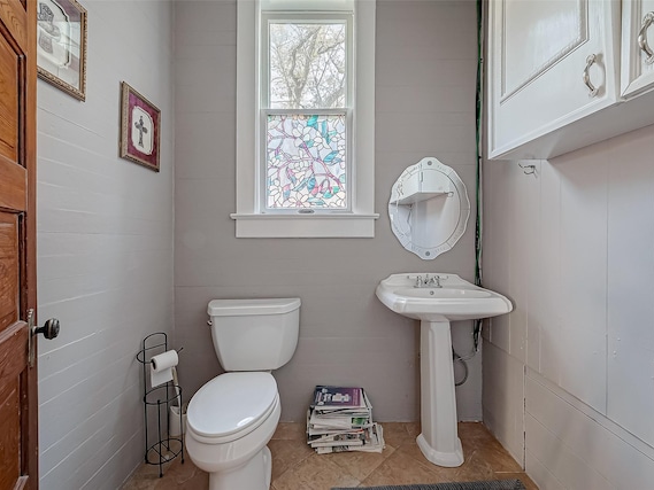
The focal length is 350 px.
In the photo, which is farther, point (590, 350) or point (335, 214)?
point (335, 214)

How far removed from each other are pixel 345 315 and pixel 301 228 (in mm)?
540

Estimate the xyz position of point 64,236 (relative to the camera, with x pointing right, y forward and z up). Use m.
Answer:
(-0.87, 1.14, 0.03)

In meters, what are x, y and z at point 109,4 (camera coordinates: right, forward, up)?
(-0.85, 1.35, 0.95)

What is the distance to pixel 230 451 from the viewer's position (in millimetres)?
1160

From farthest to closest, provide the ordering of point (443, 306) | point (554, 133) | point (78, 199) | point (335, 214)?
point (335, 214), point (443, 306), point (78, 199), point (554, 133)

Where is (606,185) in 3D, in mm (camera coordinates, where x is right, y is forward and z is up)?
(914, 1130, 196)

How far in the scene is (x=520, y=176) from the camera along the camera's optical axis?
1.59 metres

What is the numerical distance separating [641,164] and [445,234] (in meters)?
0.99

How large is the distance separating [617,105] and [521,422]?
4.64 feet

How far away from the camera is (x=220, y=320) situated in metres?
1.69

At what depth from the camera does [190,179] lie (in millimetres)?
1903

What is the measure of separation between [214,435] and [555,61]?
5.07ft

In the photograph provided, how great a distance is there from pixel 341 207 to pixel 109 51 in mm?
1266

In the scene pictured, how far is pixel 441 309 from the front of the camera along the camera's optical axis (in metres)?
1.47

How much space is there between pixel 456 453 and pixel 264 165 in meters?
1.76

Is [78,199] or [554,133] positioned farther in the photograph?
[78,199]

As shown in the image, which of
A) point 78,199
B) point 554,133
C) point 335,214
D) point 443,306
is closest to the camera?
point 554,133

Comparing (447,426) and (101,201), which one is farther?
(447,426)

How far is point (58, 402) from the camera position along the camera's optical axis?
3.69 ft

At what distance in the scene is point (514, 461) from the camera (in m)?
1.61

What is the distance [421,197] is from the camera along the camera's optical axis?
6.34ft

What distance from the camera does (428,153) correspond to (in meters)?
1.93
